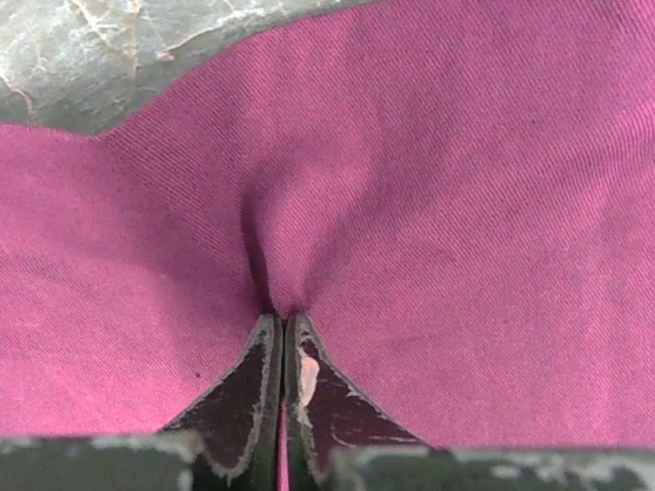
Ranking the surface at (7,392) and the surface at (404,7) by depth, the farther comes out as the surface at (7,392).
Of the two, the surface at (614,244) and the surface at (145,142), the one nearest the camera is the surface at (145,142).
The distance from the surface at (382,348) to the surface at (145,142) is 7.7 centimetres.
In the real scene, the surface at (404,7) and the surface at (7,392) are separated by 13.5 centimetres, point to point.
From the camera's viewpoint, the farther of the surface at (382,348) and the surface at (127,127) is the surface at (382,348).
